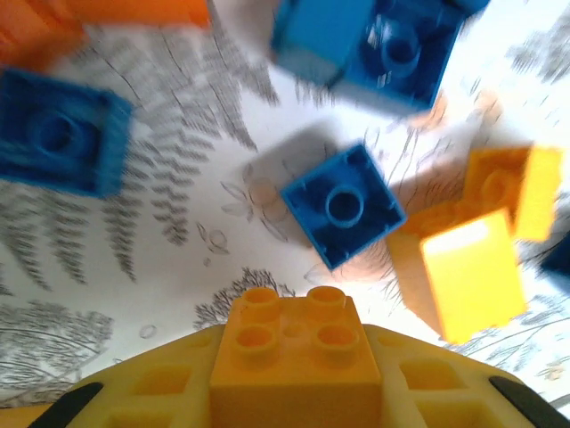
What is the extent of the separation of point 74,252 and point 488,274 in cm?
14.7

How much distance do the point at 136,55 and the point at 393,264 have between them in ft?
0.41

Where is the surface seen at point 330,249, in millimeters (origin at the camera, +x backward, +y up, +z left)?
(-120, -12, -15)

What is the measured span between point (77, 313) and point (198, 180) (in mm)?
68

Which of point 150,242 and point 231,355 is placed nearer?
point 231,355

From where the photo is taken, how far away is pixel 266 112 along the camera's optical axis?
0.424 feet

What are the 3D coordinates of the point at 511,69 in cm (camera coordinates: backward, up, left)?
(-14.0, 5.9, -9.1)

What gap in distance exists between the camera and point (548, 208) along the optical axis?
0.12 metres

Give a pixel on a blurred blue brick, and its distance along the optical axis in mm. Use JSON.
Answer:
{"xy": [374, 45], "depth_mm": 110}

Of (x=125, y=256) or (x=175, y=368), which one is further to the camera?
(x=125, y=256)

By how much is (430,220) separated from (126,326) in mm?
122

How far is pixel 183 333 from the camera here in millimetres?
136

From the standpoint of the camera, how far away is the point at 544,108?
14.4cm

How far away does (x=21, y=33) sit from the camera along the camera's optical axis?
0.10 m

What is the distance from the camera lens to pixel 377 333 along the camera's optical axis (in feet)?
0.27

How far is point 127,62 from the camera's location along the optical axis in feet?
0.40

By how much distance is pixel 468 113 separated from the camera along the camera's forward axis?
0.14 meters

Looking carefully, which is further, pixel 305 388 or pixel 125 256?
pixel 125 256
